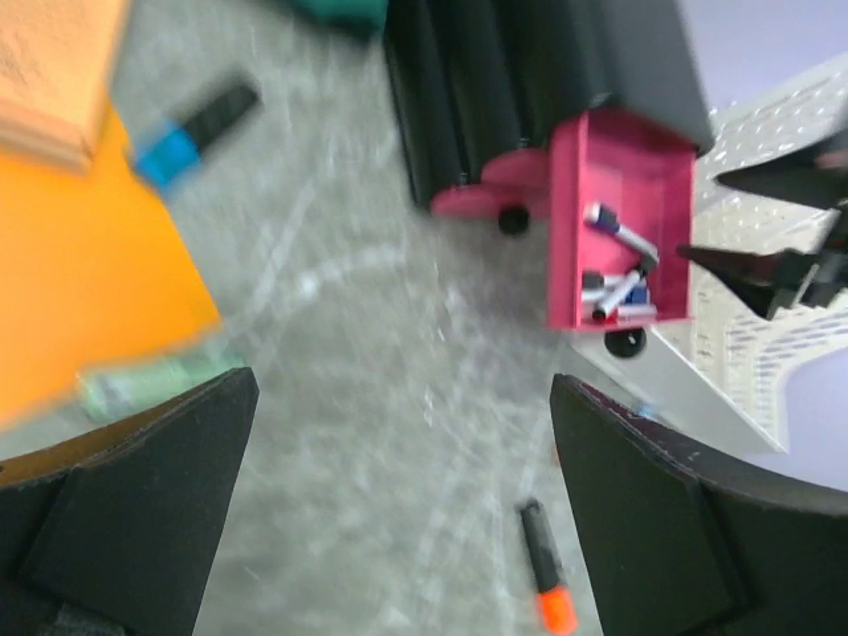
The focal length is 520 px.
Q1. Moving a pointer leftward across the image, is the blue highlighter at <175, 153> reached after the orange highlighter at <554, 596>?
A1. yes

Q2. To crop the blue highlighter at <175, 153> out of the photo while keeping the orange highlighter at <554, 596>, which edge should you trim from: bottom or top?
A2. top

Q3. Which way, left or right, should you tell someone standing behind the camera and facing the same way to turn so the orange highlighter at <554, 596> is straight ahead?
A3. right

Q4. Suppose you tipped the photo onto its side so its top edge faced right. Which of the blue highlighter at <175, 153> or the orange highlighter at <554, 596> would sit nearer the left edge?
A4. the orange highlighter

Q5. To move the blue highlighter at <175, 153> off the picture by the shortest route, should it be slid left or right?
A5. left

